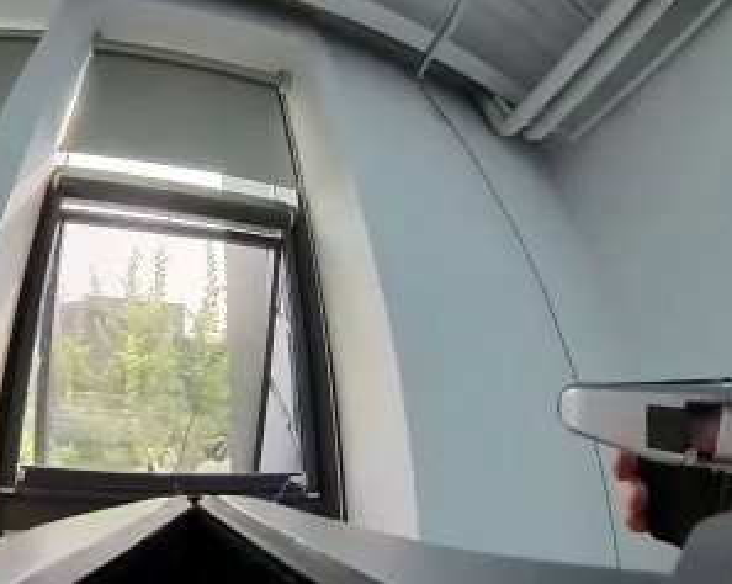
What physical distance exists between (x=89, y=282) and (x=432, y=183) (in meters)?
1.076

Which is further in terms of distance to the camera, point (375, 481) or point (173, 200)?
point (173, 200)

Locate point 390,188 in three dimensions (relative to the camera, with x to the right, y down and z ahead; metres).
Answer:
(0.075, -0.281, 1.058)

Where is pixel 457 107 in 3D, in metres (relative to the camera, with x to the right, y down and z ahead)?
(0.473, -0.859, 1.800)

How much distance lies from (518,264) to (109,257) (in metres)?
1.282

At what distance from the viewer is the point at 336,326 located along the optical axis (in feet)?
3.133

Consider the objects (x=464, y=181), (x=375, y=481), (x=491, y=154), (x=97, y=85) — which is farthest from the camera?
(x=491, y=154)

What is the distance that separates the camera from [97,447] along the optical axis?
801 mm

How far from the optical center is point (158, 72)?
3.515 feet

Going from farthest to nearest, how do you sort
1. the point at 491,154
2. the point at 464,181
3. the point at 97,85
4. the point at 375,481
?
the point at 491,154 > the point at 464,181 > the point at 97,85 > the point at 375,481

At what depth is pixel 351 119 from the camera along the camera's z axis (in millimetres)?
1145

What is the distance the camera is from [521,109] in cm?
180.0

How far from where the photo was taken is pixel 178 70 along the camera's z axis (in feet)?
3.715

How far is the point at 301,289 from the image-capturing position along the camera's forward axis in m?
1.040

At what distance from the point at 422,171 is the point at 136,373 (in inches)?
42.32

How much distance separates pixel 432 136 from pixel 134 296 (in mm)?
1191

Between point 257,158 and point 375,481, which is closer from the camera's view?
point 375,481

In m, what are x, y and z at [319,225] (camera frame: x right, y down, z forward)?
(-0.128, -0.193, 1.089)

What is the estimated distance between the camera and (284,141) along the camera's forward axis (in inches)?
48.71

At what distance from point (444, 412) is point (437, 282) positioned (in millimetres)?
323

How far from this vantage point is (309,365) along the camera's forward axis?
0.943m

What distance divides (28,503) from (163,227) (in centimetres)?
79.6

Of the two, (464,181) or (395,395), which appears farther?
(464,181)
